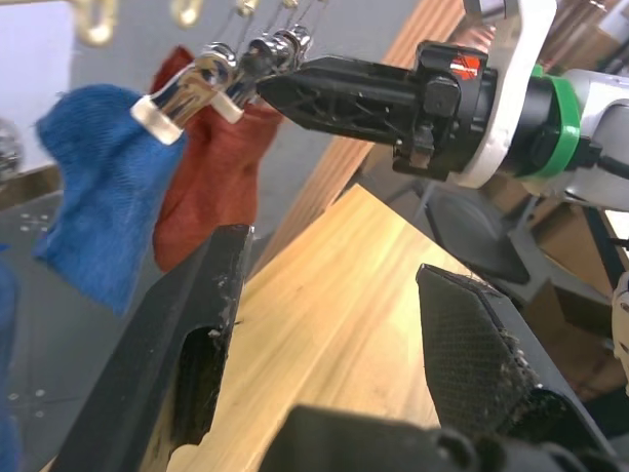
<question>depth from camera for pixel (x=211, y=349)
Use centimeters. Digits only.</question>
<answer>6.3</answer>
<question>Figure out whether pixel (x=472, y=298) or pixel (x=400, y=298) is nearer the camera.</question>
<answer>pixel (x=472, y=298)</answer>
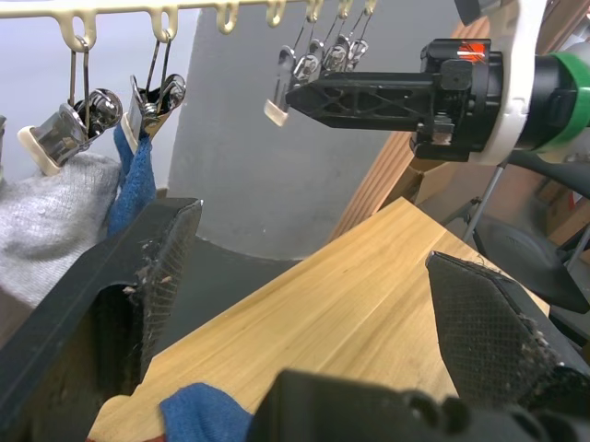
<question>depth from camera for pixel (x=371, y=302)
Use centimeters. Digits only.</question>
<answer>44.6</answer>
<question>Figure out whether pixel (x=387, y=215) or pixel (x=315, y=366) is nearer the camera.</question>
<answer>pixel (x=315, y=366)</answer>
